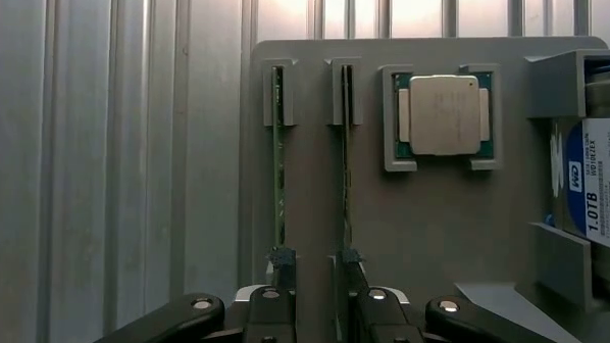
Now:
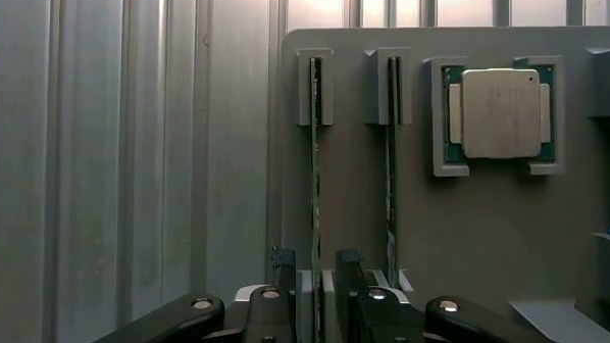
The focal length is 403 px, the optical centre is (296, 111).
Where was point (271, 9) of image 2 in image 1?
[243, 23]
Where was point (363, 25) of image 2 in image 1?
[325, 36]
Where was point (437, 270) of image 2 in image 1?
[390, 255]
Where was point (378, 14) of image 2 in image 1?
[339, 27]
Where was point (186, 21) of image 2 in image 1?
[166, 34]
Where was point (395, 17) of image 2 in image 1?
[354, 29]
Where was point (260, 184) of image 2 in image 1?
[232, 179]
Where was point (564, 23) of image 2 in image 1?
[505, 35]
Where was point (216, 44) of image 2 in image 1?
[194, 54]
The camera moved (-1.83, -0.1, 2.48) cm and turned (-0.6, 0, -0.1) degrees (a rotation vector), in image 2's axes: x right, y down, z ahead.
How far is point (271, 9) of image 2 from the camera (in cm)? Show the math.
In image 1: (243, 23)
Lens distortion: small
With the camera's turn undone = (243, 23) rotated by (0.6, 0, 0.1) degrees = (243, 18)
Shift in x = 243 - 271 = -28 px
Pixels from centre = 243 - 296 = -53 px
Depth = (focal length * move right - pixels from centre * move ahead) / shift = (403 * (-1.83) - (-53) * 2.48) / (-28) = (-737.49 - (-131.44)) / (-28) = -606.05 / (-28) = 21.6 cm
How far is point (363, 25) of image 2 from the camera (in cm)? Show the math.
In image 1: (325, 36)
Lens distortion: small
With the camera's turn undone = (325, 36) rotated by (0.6, 0, 0.1) degrees = (325, 32)
Shift in x = 325 - 363 = -38 px
Pixels from centre = 325 - 296 = 29 px
Depth = (focal length * move right - pixels from centre * move ahead) / shift = (403 * (-1.83) - 29 * 2.48) / (-38) = (-737.49 - 71.92) / (-38) = -809.41 / (-38) = 21.3 cm
